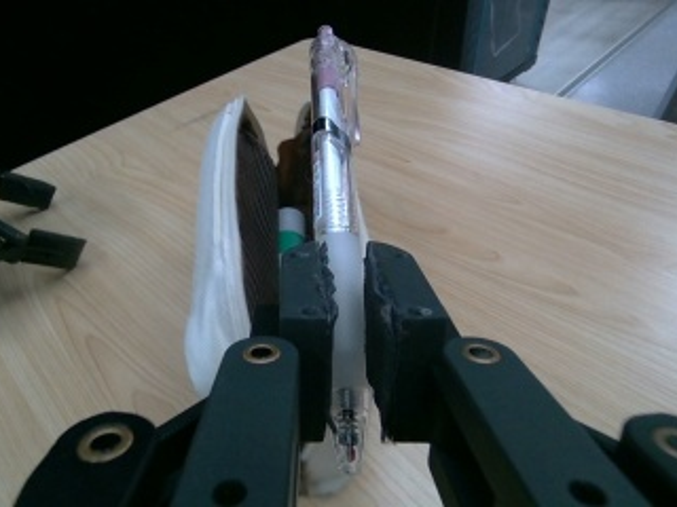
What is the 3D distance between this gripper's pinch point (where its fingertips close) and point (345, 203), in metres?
0.02

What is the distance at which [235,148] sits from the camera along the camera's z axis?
0.689 feet

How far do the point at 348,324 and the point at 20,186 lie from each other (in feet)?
1.26

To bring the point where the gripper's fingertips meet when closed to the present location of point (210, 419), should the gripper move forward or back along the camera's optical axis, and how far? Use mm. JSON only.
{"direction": "back", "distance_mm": 56}

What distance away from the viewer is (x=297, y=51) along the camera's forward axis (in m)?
0.62

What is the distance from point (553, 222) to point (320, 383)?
12.04 inches

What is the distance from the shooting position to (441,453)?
7.6cm

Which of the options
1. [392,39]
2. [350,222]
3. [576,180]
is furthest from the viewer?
[392,39]

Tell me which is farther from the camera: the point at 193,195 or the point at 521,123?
the point at 521,123

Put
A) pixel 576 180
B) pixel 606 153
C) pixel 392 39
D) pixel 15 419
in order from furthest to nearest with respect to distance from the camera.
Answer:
pixel 392 39 → pixel 606 153 → pixel 576 180 → pixel 15 419

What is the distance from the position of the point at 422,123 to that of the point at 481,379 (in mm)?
418

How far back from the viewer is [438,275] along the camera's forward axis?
306 millimetres

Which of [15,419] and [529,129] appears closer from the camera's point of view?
[15,419]

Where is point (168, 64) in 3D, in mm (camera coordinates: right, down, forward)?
(-401, -446, 1053)

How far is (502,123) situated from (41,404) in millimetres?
432

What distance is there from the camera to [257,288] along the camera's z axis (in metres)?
0.20

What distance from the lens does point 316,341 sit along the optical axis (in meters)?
0.08

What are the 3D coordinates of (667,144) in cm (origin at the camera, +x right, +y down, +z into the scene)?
(27.6, -9.2, 40.5)

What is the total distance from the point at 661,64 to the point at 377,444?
2248 mm

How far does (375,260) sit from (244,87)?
0.51 metres

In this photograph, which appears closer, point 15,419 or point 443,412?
point 443,412

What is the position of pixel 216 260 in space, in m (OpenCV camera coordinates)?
(-0.043, 0.003, 0.161)

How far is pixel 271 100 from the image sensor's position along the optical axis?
51.6 cm

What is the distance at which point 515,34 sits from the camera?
167.7 centimetres

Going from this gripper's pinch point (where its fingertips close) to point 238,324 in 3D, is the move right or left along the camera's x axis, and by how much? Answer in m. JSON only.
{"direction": "left", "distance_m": 0.034}

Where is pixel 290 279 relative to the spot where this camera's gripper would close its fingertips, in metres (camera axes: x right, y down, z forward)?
(-0.010, -0.001, -0.025)

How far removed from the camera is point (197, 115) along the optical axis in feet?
1.64
